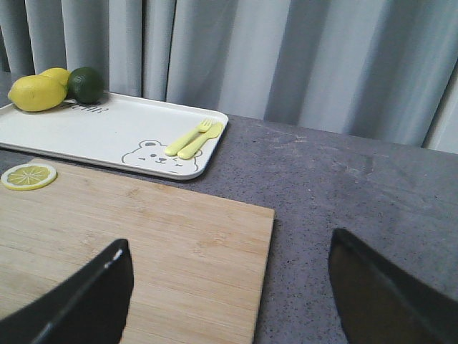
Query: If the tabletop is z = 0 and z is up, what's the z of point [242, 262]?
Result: 0.7 inches
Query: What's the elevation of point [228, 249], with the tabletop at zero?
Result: 0.7 inches
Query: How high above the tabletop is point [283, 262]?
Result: 0.0 inches
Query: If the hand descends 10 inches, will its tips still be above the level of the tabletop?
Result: Nope
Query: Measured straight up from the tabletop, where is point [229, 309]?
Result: 0.7 inches
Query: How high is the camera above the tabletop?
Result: 10.4 inches
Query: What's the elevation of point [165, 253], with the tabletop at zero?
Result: 0.7 inches
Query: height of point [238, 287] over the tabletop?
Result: 0.7 inches
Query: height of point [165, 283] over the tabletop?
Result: 0.7 inches
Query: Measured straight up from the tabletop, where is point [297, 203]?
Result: 0.0 inches
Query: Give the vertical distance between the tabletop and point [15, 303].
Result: 0.7 inches
